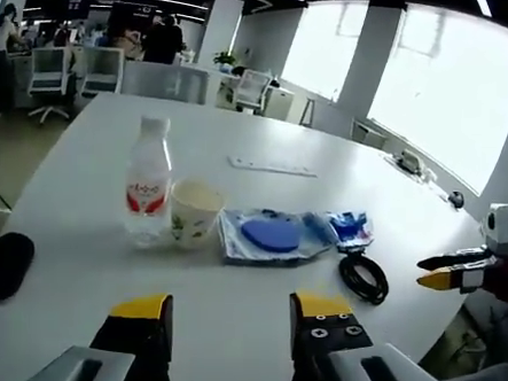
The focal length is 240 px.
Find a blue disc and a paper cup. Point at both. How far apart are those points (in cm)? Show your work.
Blue disc: at (276, 236), depth: about 38.7 cm
Paper cup: at (197, 205), depth: about 31.3 cm
Gap across the image: about 13.0 cm
Depth gap = 38.7 - 31.3 = 7.4 cm
Straight-line distance = sqrt(gap across the image^2 + depth gap^2) = sqrt(13.0^2 + 7.4^2) = 15.0 cm
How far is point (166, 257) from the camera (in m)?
0.30
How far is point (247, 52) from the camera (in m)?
5.46
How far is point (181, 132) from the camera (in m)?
0.70
